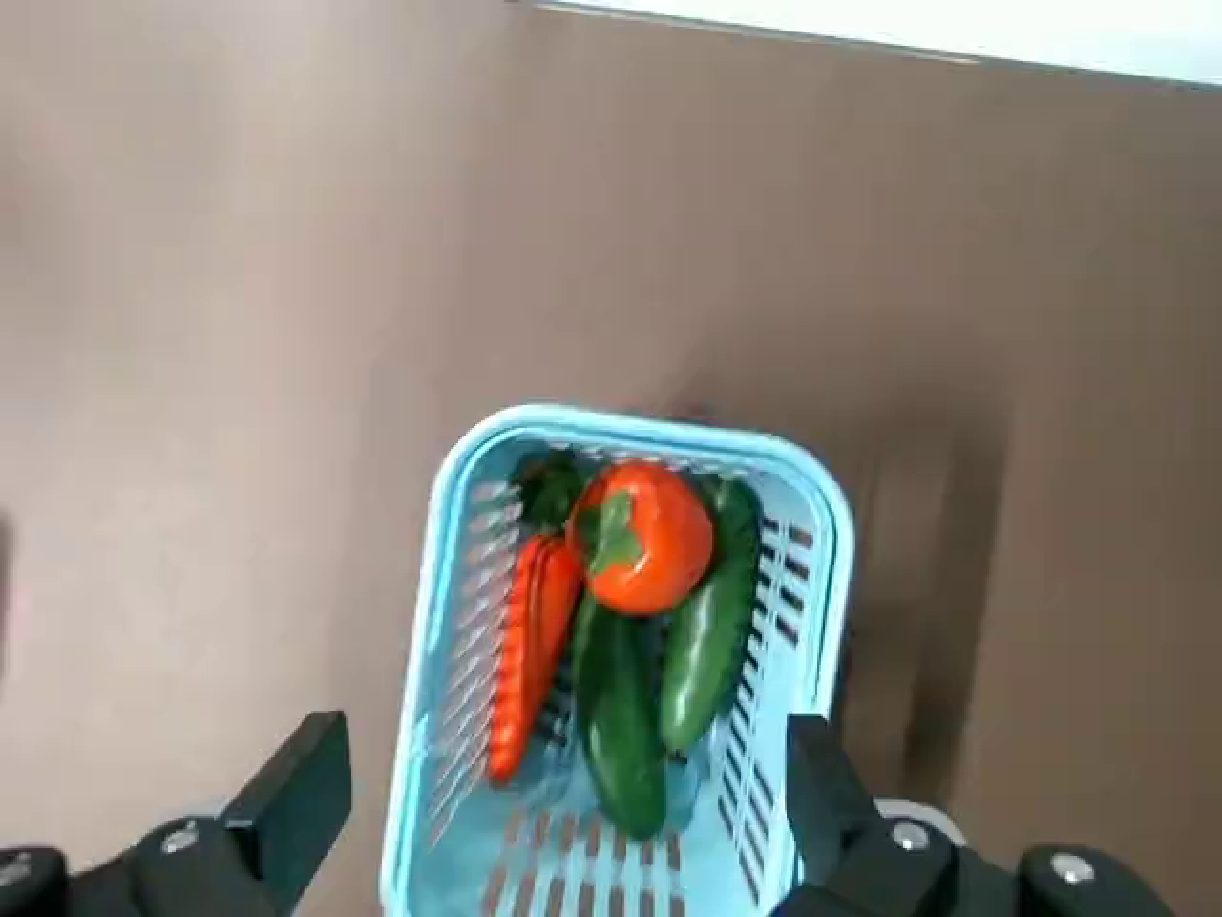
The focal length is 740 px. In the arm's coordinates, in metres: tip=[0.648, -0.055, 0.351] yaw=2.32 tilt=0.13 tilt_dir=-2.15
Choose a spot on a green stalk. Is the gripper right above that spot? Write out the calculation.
Green stalk: at (611, 533)
Where the gripper would land: (615, 563)
Gap right in the picture ≈ -0.002 m
Gap up in the picture ≈ 0.015 m
Picture right, in the arm's axes = (cos(yaw), sin(yaw)) = (cos(2.32), sin(2.32)) = (-0.681, 0.732)
Picture up, in the arm's axes = (-sin(yaw), cos(yaw)) = (-0.732, -0.681)
Move = gap right × picture right + gap up × picture up = -0.002 × (-0.681, 0.732) + 0.015 × (-0.732, -0.681) = (-0.010, -0.012) m
Target = tip + move = (0.648, -0.055) + (-0.010, -0.012) = (0.638, -0.067) m
Length of the move = √((-0.010)² + (-0.012)²) = 0.016 m
Lined up (within 0.02 m)? 0.016 < 0.02, so yes
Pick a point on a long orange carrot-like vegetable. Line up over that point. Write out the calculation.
Long orange carrot-like vegetable: at (526, 650)
Where the gripper would land: (615, 563)
Gap right in the picture ≈ -0.059 m
Gap up in the picture ≈ -0.060 m
Picture right, in the arm's axes = (cos(yaw), sin(yaw)) = (cos(2.32), sin(2.32)) = (-0.681, 0.732)
Picture up, in the arm's axes = (-sin(yaw), cos(yaw)) = (-0.732, -0.681)
Move = gap right × picture right + gap up × picture up = -0.059 × (-0.681, 0.732) + (-0.060) × (-0.732, -0.681) = (0.084, -0.002) m
Target = tip + move = (0.648, -0.055) + (0.084, -0.002) = (0.732, -0.057) m
Length of the move = √(0.084² + (-0.002)²) = 0.084 m
Already lined up (within 0.02 m)? 0.084 ≥ 0.02, so no
